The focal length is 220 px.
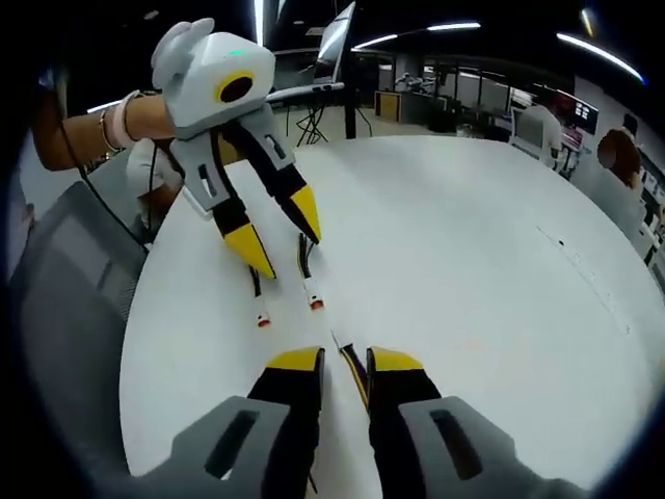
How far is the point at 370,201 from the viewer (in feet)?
0.93

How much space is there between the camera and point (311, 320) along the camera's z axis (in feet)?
0.53

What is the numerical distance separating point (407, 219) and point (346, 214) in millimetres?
74

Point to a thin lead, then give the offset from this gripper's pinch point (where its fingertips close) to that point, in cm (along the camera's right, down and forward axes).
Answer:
(353, 369), offset (-0.3, 2.4, 0.2)

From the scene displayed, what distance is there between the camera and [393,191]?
302 millimetres

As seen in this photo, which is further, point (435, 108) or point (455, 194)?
point (435, 108)

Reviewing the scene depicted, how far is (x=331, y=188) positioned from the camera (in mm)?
313

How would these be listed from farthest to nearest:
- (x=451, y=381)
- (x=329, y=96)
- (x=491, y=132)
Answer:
(x=491, y=132) > (x=329, y=96) > (x=451, y=381)

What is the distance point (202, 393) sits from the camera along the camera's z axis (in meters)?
0.11

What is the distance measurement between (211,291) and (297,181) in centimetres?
13.2

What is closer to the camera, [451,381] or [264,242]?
[451,381]

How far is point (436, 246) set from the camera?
215mm

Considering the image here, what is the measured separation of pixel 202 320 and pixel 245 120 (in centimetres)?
17.3

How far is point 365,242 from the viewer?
8.80 inches

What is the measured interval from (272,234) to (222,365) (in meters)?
0.15

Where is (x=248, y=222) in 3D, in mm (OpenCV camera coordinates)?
(-66, -20, 145)

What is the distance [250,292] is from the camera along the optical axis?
0.18m

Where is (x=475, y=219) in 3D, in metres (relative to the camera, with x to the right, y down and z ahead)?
(0.179, -0.041, 0.249)
